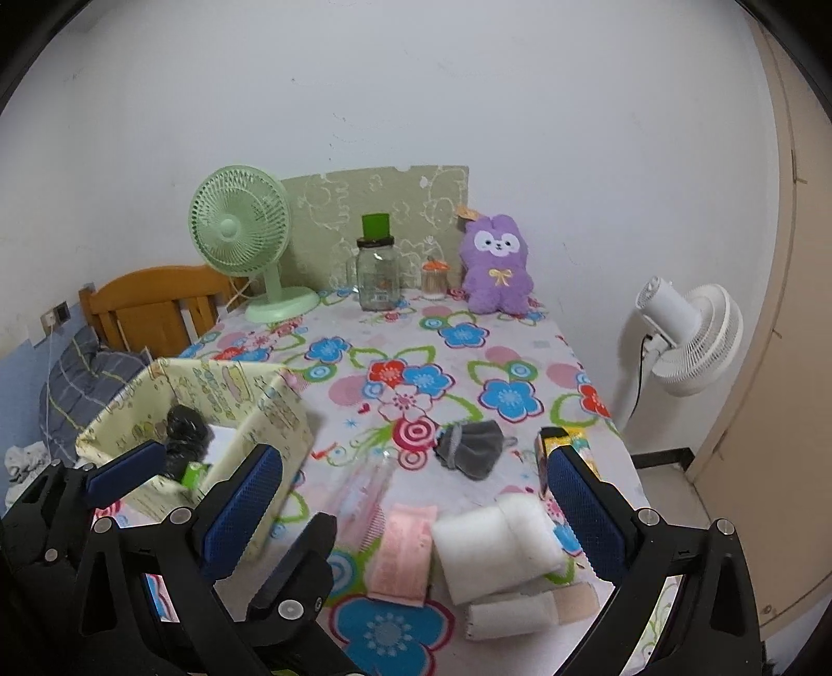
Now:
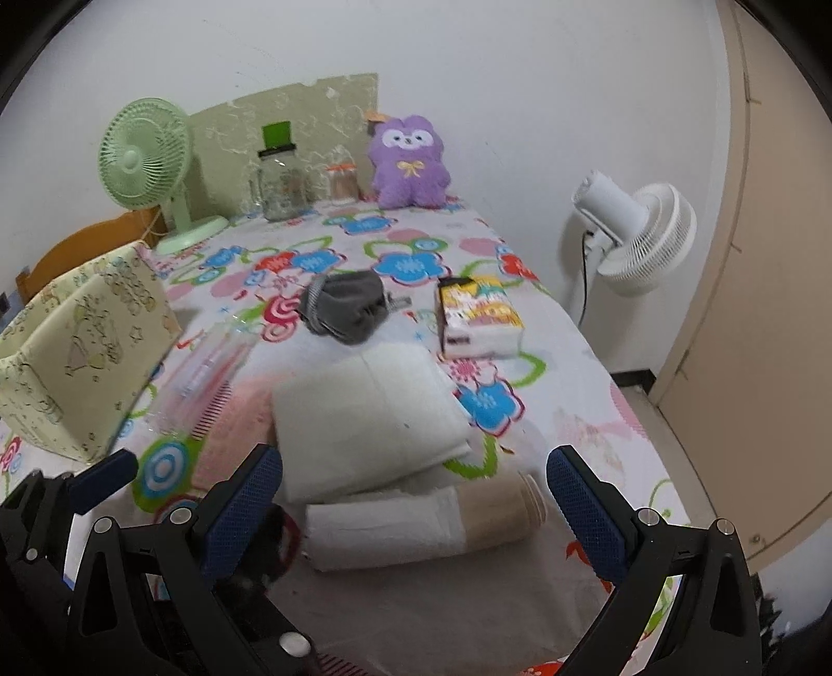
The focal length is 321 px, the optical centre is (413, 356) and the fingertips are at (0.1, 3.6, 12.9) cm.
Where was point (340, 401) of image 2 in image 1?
[488, 541]
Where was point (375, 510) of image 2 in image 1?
[509, 607]
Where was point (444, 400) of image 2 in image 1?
[550, 538]
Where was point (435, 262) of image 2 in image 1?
[530, 394]
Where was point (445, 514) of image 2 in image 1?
[548, 608]
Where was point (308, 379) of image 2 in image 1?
[464, 522]
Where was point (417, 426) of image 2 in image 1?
[536, 558]
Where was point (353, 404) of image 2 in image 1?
[497, 543]
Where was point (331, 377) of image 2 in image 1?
[481, 523]
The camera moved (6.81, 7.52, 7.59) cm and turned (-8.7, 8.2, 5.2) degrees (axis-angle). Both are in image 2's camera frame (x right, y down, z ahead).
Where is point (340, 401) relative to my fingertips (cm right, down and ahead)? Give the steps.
Match in image 1: (488, 541)
Lens distortion: too large to triangulate
Depth ≈ 14.7 cm
Right of the camera = (x - centre x) * depth / focal length = (340 - 413) * 14.7 / 321 = -3.3 cm
Down from the camera = (y - centre y) * depth / focal length = (401 - 356) * 14.7 / 321 = 2.1 cm
Offset = (right, down, depth) - fingertips = (-3.3, 2.1, 14.7) - (0.1, 3.6, 12.9) = (-3.4, -1.5, 1.8) cm
If I closed now, would that point be between the fingertips? no
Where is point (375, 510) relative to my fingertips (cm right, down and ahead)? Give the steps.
Match in image 1: (509, 607)
Lens distortion: too large to triangulate
Depth ≈ 11.2 cm
Right of the camera ≈ -1.5 cm
Down from the camera ≈ 5.9 cm
Offset = (right, down, depth) - fingertips = (-1.5, 5.9, 11.2) - (0.1, 3.6, 12.9) = (-1.6, 2.3, -1.7) cm
If I closed now, would that point be between the fingertips? maybe
